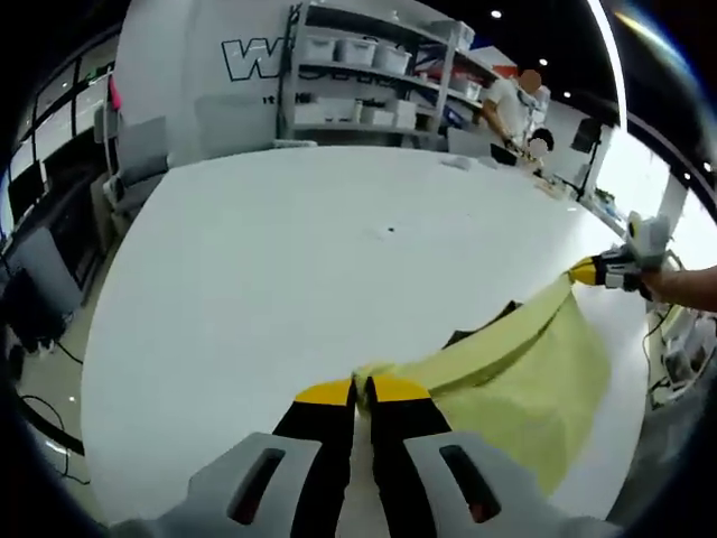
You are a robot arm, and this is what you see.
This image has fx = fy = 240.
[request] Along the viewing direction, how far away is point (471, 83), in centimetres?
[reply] 195.7
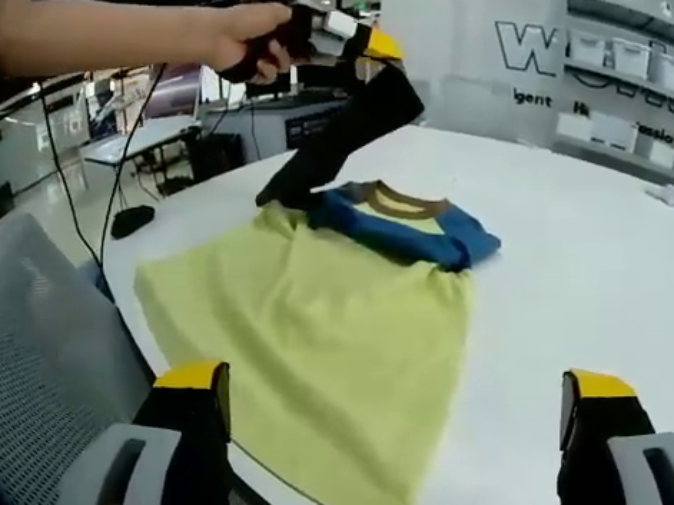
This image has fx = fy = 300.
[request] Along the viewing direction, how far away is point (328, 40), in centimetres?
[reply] 23.6
